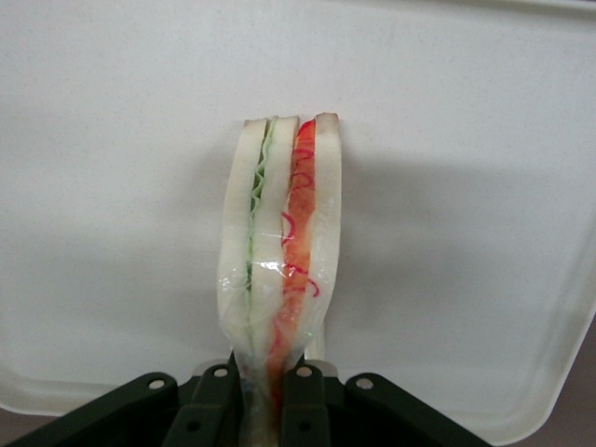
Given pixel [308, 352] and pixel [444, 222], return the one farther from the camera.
pixel [444, 222]
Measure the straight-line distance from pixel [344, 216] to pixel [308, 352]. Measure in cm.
8.1 centimeters
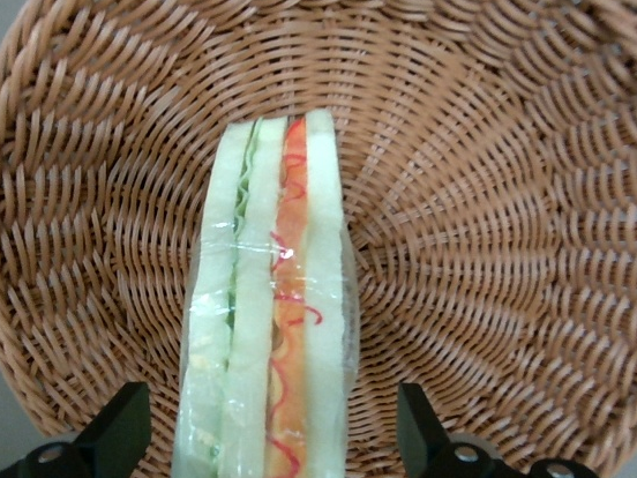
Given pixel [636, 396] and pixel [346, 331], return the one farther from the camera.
pixel [636, 396]
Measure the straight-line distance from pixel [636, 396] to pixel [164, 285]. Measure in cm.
21.2 centimeters
